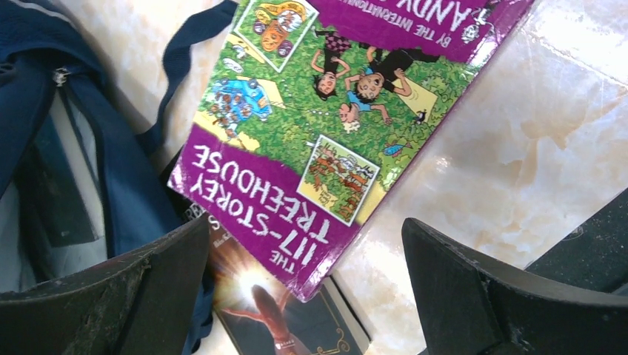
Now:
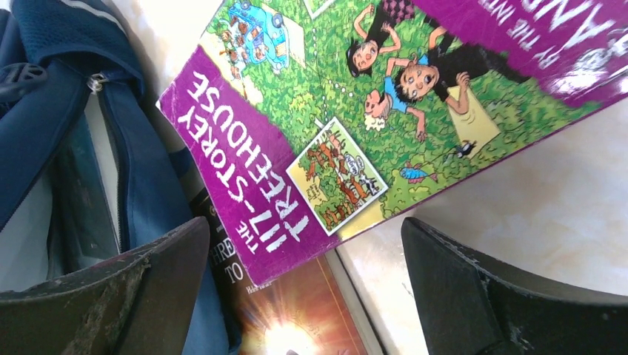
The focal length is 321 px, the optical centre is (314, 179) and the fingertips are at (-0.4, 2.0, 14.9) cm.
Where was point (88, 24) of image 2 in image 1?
[45, 23]
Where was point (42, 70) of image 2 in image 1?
[11, 65]
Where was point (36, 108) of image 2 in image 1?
[11, 99]
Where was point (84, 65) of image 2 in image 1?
[47, 59]
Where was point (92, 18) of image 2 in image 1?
[47, 18]
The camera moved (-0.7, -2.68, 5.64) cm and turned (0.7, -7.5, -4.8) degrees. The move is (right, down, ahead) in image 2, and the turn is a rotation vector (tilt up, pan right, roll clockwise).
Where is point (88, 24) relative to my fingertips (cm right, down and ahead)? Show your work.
In image 1: (45, 23)
Lens distortion: small
Without the rotation = (45, 23) rotated by (-0.7, 7.5, 4.8) degrees = (123, 23)
Shift in x = 123 - 88 = 35 px
Pixels from centre = 123 - 314 = -191 px
Depth = (focal length * move right - pixels from centre * move ahead) / shift = (321 * (-0.7) - (-191) * 5.64) / 35 = (-224.7 - (-1077.24)) / 35 = 852.54 / 35 = 24.4 cm
Right of the camera ~ -17.4 cm
Down from the camera ~ -12.0 cm
From the fingertips = (right, down, depth) - fingertips = (-17.4, -12.0, 24.4) - (-0.4, 2.0, 14.9) = (-17.0, -14.0, 9.5) cm
Is that point where the fingertips would close? no
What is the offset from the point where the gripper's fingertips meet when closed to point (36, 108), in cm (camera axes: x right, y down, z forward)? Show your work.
In image 1: (11, 99)
Lens distortion: small
Without the rotation = (11, 99) rotated by (-0.7, 7.5, 4.8) degrees = (89, 90)
Shift in x = 89 - 36 = 53 px
Pixels from centre = 89 - 314 = -225 px
Depth = (focal length * move right - pixels from centre * move ahead) / shift = (321 * (-0.7) - (-225) * 5.64) / 53 = (-224.7 - (-1269)) / 53 = 1044.3 / 53 = 19.7 cm
Right of the camera ~ -17.3 cm
Down from the camera ~ -4.4 cm
From the fingertips = (right, down, depth) - fingertips = (-17.3, -4.4, 19.7) - (-0.4, 2.0, 14.9) = (-16.9, -6.4, 4.8) cm
Is that point where the fingertips would close? no
